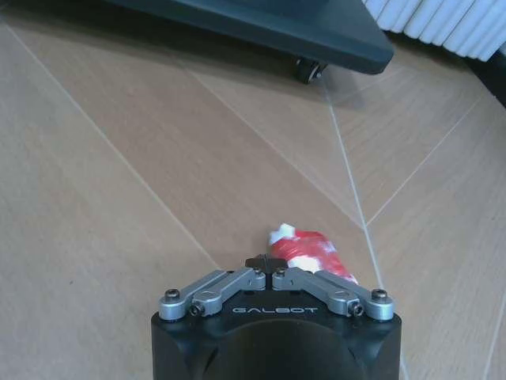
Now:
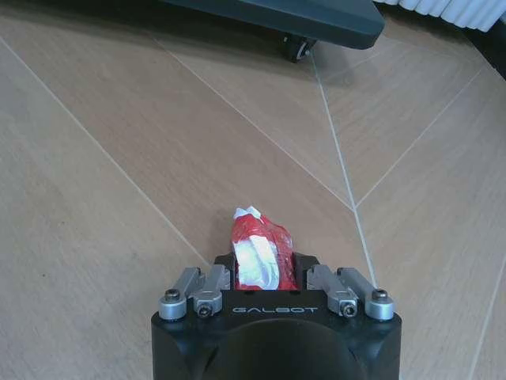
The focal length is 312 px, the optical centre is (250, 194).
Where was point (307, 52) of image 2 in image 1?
[318, 75]
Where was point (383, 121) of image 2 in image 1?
[390, 143]
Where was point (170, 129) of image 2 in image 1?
[189, 144]
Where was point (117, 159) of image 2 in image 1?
[139, 171]
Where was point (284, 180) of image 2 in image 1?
[297, 198]
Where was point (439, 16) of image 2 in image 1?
[442, 45]
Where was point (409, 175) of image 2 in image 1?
[416, 196]
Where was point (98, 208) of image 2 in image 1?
[122, 218]
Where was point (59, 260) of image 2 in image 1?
[85, 267]
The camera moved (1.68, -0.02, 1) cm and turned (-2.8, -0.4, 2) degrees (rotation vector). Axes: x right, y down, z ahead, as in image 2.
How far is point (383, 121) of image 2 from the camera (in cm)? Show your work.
Match in image 1: (390, 143)
Lens distortion: small
Corrected for the turn = (390, 143) rotated by (2.8, 0.4, -2) degrees = (392, 122)
Parallax in x = 392 - 383 = 9 px, too small to triangulate
Depth by eye ≈ 42.4 cm
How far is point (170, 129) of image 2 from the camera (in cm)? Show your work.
Match in image 1: (189, 144)
Lens distortion: small
Corrected for the turn = (189, 144) rotated by (2.8, 0.4, -2) degrees = (189, 130)
Parallax in x = 189 - 170 = 19 px
Pixels from centre = 189 - 250 = -61 px
Depth = (focal length × move right - pixels from centre × move ahead) / parallax = (312 × 1.68 - (-61) × 1) / 19 = (524.16 - (-61)) / 19 = 585.16 / 19 = 30.8 cm
